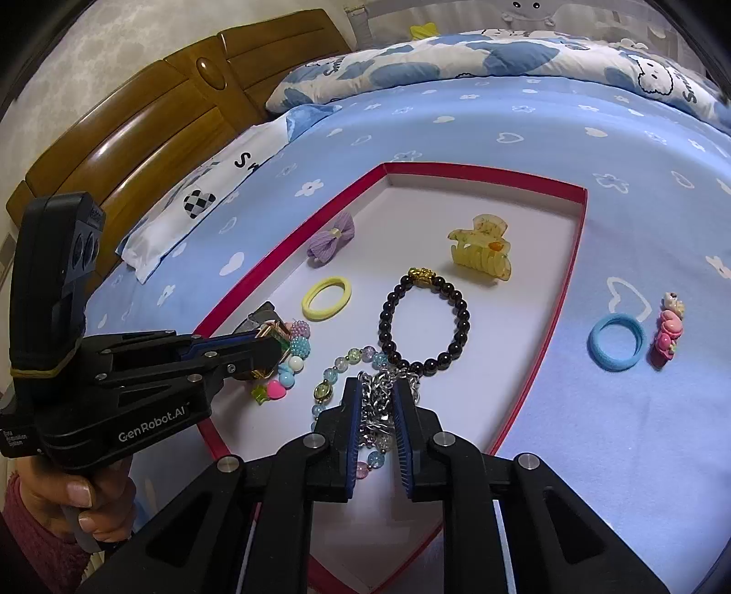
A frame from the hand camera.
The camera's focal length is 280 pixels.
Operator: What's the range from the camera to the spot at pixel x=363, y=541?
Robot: I'd estimate 97 mm.
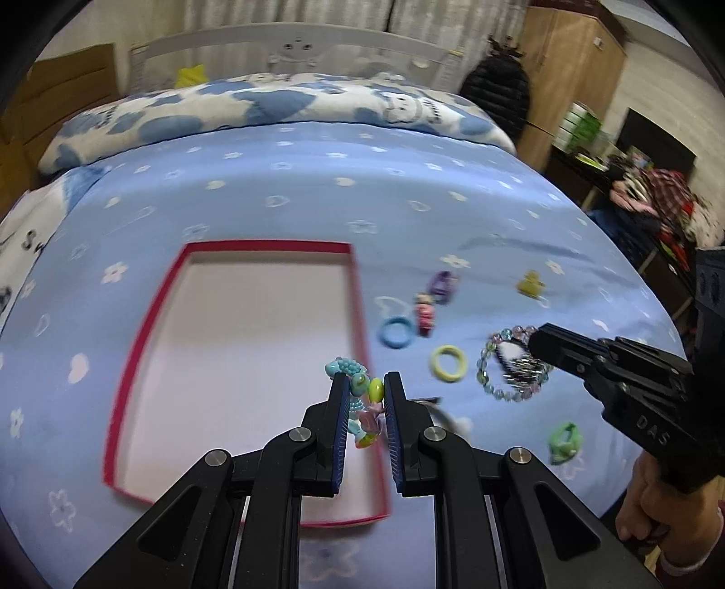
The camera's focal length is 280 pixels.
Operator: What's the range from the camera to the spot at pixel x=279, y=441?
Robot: I'd estimate 75 mm.
